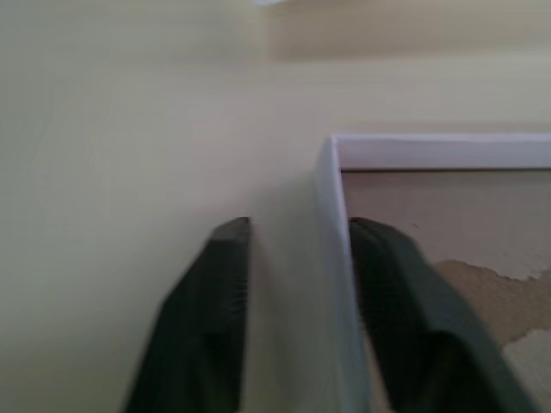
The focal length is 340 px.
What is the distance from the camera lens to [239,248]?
0.257 ft

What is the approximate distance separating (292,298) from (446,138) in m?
0.06

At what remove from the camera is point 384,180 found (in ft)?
0.36

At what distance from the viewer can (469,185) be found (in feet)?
0.38

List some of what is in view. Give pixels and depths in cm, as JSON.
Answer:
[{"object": "white box", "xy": [336, 223], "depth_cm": 8.8}]

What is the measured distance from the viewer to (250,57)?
0.439ft

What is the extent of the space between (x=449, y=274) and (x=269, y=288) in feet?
0.17

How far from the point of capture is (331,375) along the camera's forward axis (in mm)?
91

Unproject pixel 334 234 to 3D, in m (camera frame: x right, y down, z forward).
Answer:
(0.017, 0.007, 0.090)

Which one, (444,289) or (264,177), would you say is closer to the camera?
(444,289)

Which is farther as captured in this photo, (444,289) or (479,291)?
(479,291)

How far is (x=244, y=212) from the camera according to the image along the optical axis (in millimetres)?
107

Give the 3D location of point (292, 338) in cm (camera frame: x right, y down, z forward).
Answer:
(0.6, 3.6, 9.3)

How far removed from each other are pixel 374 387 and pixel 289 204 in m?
0.06

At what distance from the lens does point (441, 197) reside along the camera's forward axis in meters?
0.11

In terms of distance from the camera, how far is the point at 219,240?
79mm

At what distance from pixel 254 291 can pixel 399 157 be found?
0.194 feet
